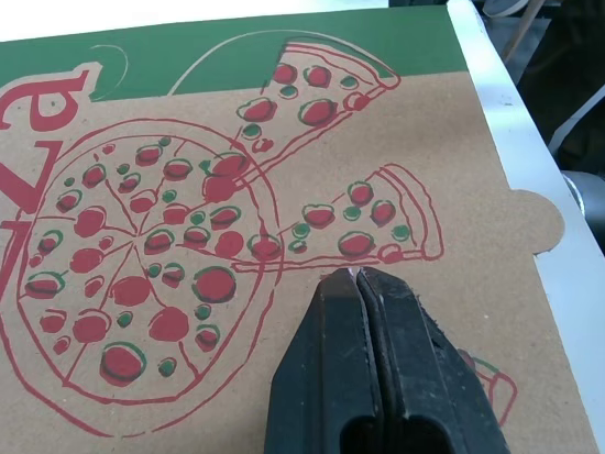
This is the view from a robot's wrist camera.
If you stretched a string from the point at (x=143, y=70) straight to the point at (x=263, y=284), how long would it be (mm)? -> My estimate is 107 mm.
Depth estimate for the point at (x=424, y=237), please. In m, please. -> The depth is 0.112 m.
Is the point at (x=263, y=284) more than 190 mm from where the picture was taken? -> No.
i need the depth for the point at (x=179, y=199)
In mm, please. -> 130 mm from the camera.
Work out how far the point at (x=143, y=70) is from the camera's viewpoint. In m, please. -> The point at (x=143, y=70) sits about 0.168 m away.
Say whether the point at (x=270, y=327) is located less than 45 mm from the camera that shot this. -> No.
